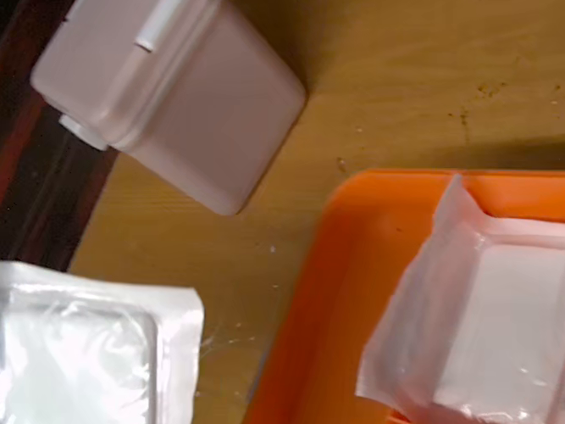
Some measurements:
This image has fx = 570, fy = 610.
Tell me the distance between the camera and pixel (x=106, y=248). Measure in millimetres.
729
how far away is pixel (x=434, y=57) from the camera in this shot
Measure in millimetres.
498
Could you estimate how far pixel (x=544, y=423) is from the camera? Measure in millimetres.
194
